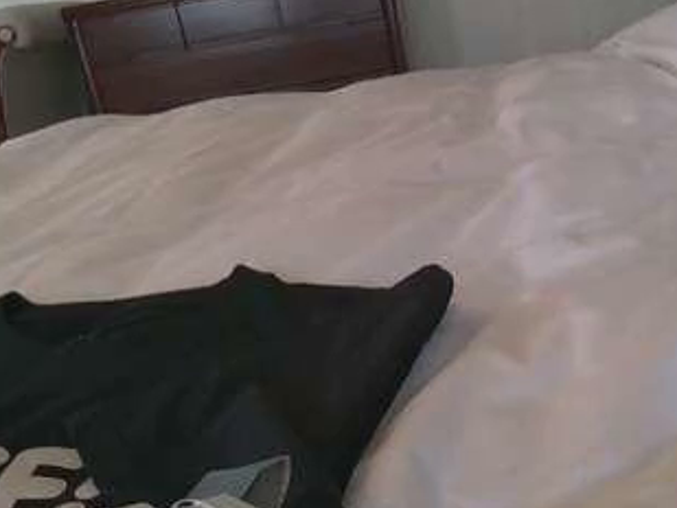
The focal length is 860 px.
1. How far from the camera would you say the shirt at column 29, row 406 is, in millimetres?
475 mm
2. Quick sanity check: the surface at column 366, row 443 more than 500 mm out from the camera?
no
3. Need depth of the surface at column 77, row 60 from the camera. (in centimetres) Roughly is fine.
339 cm
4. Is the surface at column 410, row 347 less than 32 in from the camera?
yes
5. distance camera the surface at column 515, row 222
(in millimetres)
623 mm
